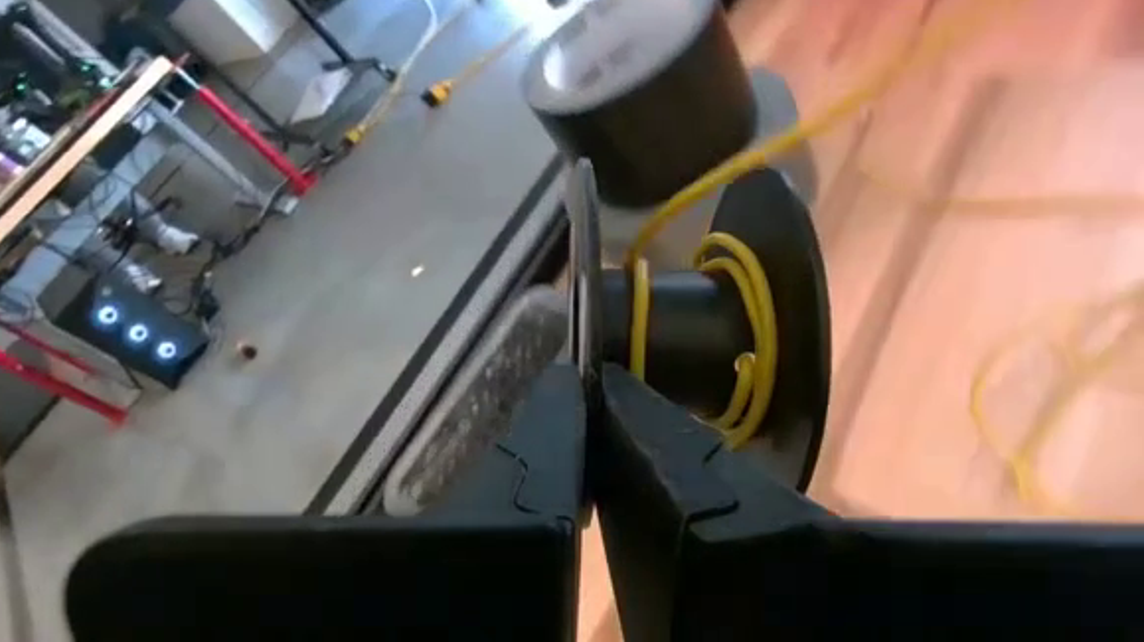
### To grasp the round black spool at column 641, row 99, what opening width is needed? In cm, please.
9.7 cm

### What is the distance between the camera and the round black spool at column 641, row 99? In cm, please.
29.3 cm

